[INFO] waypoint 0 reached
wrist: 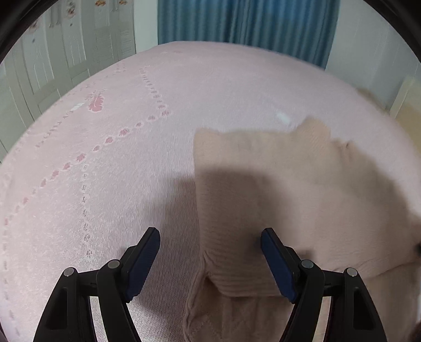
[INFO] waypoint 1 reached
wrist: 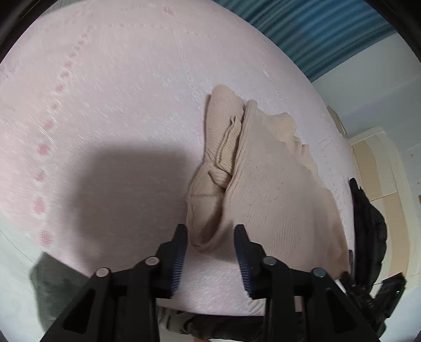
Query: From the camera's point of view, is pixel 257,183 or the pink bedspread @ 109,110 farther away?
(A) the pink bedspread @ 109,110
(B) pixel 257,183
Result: (B)
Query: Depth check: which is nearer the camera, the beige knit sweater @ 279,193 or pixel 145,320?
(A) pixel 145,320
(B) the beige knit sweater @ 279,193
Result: (A)
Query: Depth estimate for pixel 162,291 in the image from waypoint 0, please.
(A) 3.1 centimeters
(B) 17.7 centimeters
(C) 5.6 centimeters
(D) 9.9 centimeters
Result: (D)
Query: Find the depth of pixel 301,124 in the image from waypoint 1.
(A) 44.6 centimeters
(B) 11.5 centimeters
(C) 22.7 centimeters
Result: (A)
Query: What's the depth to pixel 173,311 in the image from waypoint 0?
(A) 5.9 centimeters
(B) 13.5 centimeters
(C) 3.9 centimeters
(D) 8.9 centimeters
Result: (D)
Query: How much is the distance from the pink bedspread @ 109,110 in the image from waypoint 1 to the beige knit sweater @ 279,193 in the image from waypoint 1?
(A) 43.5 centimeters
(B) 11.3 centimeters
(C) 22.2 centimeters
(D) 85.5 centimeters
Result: (C)
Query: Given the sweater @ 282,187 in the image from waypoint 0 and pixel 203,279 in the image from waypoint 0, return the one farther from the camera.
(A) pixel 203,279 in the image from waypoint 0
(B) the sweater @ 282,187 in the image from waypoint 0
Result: (B)
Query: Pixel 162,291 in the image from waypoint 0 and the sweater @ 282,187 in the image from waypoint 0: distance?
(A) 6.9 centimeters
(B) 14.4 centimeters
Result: (B)
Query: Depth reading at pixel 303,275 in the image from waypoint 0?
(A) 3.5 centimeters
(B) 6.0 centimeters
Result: (B)
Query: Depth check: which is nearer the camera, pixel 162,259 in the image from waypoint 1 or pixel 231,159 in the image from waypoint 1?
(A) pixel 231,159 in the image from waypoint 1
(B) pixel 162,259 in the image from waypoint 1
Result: (B)
